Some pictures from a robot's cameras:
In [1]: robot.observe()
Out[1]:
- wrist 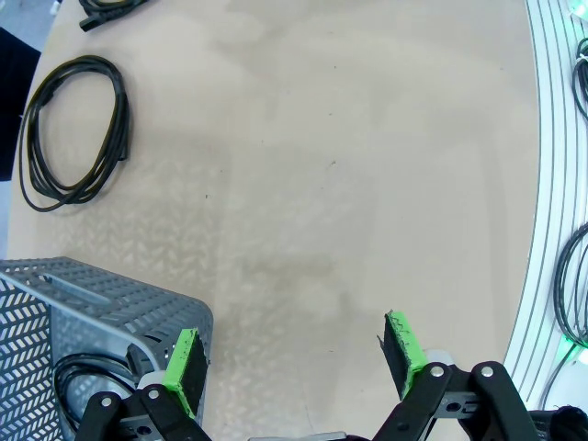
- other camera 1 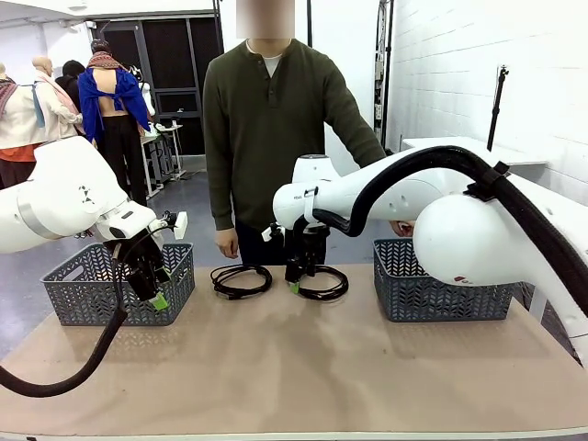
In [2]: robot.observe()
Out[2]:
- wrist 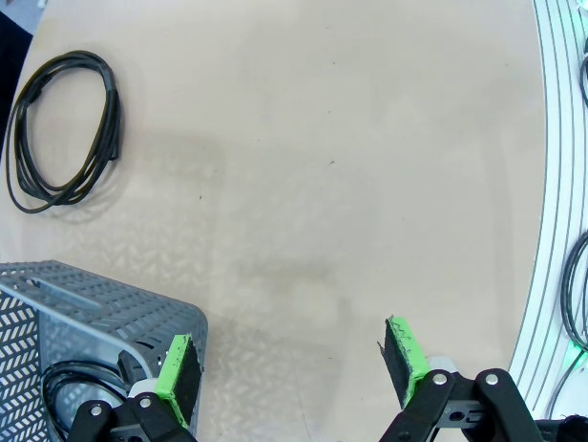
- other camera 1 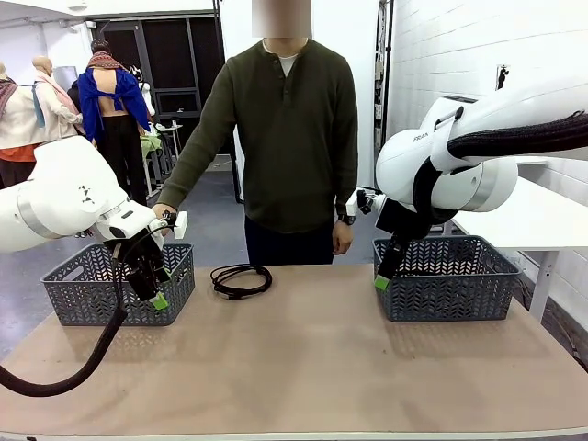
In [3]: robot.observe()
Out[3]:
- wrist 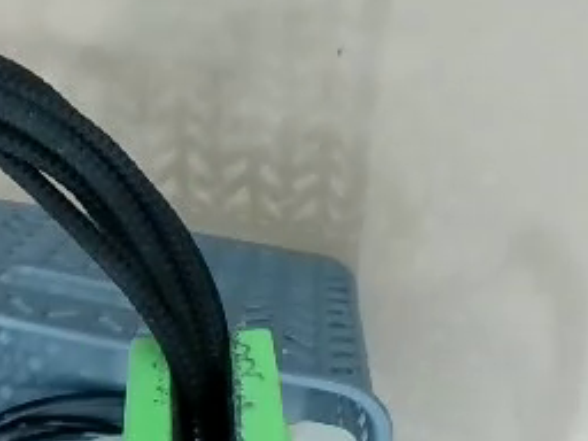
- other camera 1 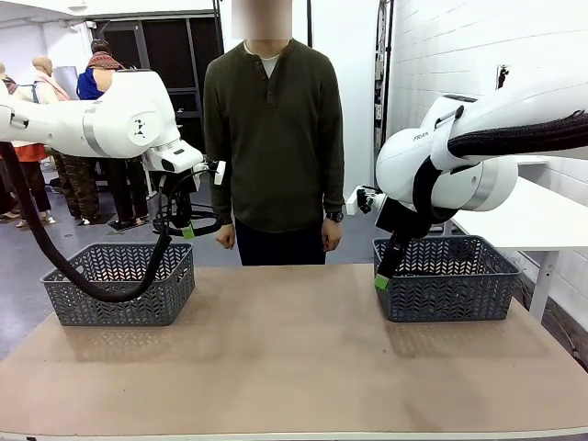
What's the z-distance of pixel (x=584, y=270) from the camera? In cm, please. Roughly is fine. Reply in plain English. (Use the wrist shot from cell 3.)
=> It's 39 centimetres away.
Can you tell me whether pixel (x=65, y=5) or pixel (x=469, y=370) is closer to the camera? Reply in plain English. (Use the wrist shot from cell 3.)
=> Pixel (x=65, y=5).
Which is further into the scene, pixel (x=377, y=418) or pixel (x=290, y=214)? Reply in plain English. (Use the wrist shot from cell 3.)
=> Pixel (x=290, y=214), it's more distant.
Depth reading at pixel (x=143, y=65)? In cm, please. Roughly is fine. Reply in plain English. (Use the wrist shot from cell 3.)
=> Pixel (x=143, y=65) sits about 36 centimetres away.
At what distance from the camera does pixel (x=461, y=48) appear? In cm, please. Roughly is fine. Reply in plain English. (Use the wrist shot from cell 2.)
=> Close to 27 centimetres.
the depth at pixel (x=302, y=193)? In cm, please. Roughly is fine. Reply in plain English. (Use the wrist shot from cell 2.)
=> Roughly 29 centimetres.
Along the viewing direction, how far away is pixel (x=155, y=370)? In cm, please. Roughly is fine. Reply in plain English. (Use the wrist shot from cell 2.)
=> That's 17 centimetres.
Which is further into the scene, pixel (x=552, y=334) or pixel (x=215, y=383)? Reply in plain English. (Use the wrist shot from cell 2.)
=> Farther: pixel (x=552, y=334)
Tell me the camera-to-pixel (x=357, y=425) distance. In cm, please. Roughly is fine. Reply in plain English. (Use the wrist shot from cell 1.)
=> That's 29 centimetres.
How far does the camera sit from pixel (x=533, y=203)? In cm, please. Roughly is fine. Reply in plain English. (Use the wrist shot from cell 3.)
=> Roughly 38 centimetres.
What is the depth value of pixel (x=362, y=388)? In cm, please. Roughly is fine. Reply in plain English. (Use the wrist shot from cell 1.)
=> Its depth is about 29 centimetres.
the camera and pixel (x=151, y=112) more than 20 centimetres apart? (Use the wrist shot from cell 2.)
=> Yes
